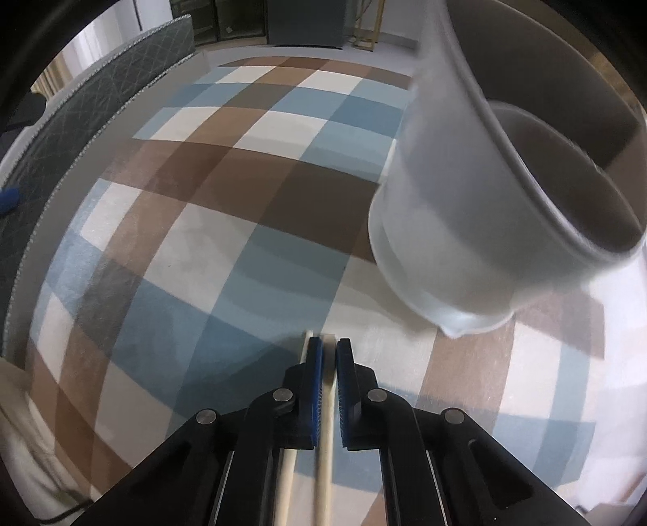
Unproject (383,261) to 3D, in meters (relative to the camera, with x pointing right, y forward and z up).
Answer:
(0.027, 0.124, 0.010)

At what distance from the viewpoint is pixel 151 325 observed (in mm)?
119

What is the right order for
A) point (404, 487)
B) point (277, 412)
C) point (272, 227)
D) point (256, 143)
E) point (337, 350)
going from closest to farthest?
point (404, 487)
point (277, 412)
point (337, 350)
point (272, 227)
point (256, 143)

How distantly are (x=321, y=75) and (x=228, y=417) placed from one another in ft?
1.095

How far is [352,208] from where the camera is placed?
0.499 ft

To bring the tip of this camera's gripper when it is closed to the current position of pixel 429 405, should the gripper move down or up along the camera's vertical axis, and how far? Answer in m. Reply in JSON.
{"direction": "down", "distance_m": 0.030}

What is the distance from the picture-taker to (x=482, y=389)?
117mm

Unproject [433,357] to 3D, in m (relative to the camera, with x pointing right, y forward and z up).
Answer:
(0.056, 0.122, -0.041)

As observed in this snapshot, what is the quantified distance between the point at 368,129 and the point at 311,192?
0.297ft

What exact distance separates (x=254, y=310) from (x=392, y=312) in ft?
0.240

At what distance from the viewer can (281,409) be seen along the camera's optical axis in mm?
71

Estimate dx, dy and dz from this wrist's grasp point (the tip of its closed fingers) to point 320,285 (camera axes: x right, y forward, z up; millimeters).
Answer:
(-6, 4, 34)

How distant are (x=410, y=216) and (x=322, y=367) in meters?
0.071

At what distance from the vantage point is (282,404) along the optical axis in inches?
2.85

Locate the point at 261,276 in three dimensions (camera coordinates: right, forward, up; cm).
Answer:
(-3.8, 13.3, 0.2)

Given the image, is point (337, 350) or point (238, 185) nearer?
point (337, 350)

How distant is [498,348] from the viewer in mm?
124

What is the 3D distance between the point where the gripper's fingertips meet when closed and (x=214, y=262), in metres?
0.084

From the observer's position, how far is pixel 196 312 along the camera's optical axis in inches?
4.88

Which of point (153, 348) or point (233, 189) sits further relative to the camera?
point (233, 189)

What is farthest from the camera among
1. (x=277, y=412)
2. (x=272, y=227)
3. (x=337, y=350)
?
(x=272, y=227)

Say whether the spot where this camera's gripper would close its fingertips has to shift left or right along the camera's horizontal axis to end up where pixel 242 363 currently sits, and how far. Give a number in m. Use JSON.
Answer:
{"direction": "left", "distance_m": 0.046}

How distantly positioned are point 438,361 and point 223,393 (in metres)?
0.115

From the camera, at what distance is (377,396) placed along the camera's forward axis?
76mm

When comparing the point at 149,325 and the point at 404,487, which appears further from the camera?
the point at 149,325

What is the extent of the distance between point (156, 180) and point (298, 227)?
13.5 cm

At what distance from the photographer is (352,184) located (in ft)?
0.524
